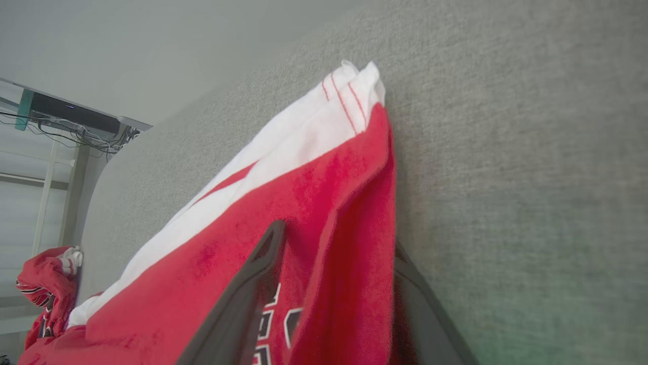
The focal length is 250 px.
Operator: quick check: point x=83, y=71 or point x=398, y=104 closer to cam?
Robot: point x=398, y=104
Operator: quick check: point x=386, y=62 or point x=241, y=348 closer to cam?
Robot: point x=241, y=348
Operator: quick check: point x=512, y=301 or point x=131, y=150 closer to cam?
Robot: point x=512, y=301
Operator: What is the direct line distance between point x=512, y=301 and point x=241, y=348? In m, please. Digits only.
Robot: 0.070
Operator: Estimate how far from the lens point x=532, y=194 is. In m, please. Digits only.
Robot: 0.066
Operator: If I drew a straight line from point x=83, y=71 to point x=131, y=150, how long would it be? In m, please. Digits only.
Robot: 0.525
